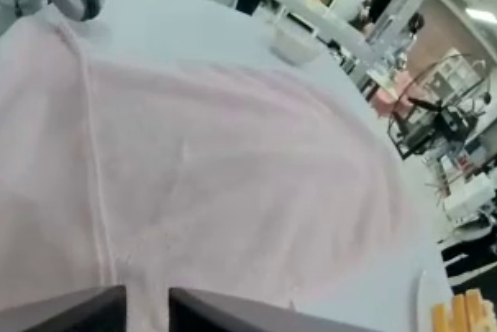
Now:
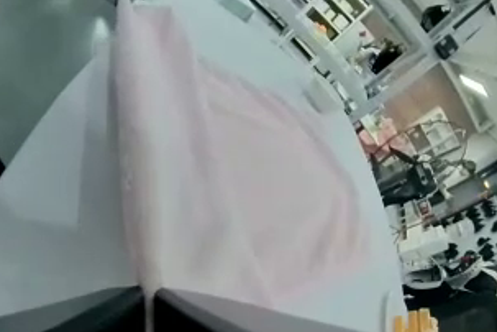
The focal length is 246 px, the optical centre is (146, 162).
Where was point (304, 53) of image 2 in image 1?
[303, 26]
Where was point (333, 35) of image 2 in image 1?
[329, 0]
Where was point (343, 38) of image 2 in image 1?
[339, 2]
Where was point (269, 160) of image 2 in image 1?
[182, 124]
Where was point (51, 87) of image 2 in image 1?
hidden
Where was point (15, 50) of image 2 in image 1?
hidden
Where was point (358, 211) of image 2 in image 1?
[358, 171]
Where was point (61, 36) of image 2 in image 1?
hidden
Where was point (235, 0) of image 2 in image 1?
out of view
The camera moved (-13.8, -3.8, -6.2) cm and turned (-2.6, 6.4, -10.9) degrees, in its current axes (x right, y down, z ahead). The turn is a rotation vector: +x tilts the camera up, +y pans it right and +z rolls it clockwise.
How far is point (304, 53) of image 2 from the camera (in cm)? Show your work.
In image 1: (303, 26)
Lens distortion: too large to triangulate
Depth ≈ 430.5 cm
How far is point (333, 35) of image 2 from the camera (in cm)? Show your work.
In image 1: (329, 0)
Lens distortion: too large to triangulate
Depth ≈ 429.2 cm
